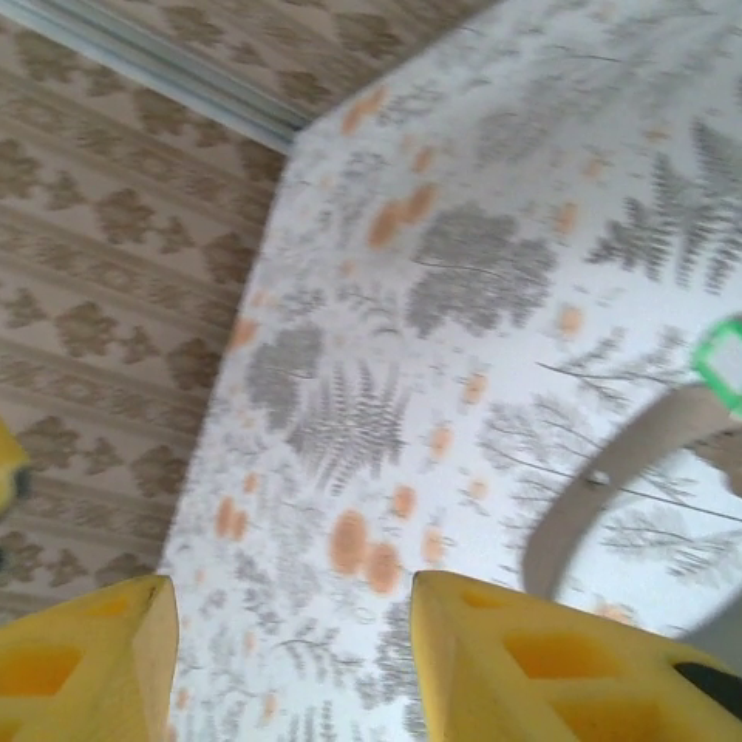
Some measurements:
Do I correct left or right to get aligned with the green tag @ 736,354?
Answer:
Right
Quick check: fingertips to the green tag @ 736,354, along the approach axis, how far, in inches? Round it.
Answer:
~5 inches
